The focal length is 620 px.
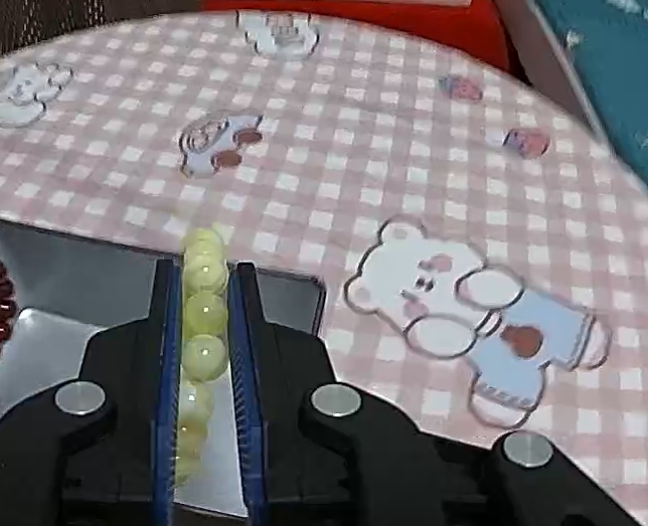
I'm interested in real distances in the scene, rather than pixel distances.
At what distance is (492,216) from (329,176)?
9.7cm

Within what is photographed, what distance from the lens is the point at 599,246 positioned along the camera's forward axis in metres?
0.329

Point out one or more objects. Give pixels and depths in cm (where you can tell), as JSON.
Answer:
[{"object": "box", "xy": [55, 276], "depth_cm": 25.1}, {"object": "pale yellow bead bracelet", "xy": [203, 336]}]

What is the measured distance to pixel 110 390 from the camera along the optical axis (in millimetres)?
85

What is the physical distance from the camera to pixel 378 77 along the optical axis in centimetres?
42.4

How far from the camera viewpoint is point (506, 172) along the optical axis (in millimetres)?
366

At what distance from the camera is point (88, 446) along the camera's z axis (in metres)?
0.075

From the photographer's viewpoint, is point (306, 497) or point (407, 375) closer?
point (306, 497)

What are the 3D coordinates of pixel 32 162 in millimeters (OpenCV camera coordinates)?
(-178, -58, 349)

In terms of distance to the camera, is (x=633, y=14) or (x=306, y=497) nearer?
(x=306, y=497)

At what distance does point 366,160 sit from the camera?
1.205 feet

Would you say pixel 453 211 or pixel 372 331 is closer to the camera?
pixel 372 331

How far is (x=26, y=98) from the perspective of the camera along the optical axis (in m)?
0.392

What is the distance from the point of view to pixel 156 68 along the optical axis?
0.422 meters

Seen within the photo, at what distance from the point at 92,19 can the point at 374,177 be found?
0.612 meters

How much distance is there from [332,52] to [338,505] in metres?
0.413

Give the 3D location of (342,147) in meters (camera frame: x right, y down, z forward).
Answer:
(0.012, -0.069, 0.374)

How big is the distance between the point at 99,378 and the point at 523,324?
0.245m
